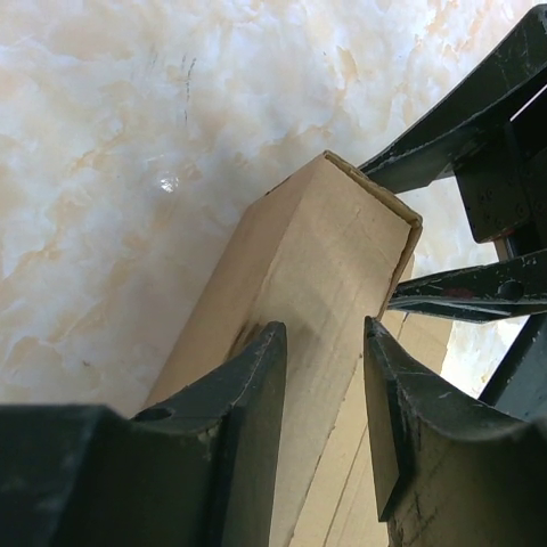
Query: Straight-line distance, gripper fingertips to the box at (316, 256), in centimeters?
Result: That's about 3 centimeters.
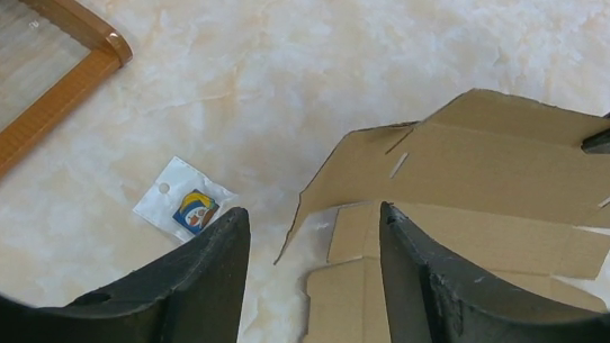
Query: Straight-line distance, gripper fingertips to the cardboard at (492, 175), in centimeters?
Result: That's about 20 centimeters.
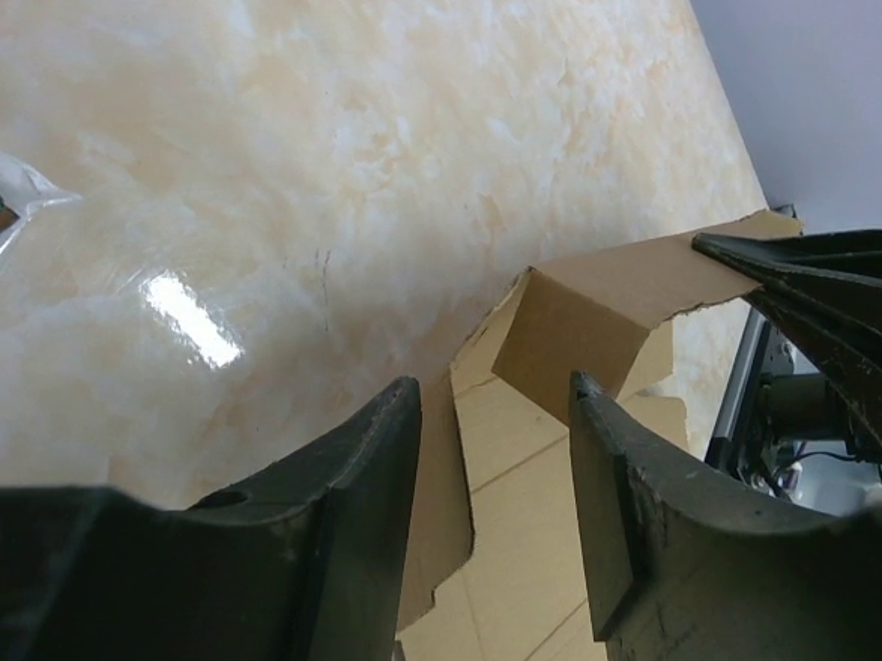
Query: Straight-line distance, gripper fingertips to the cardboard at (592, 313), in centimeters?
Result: That's about 5 centimeters.
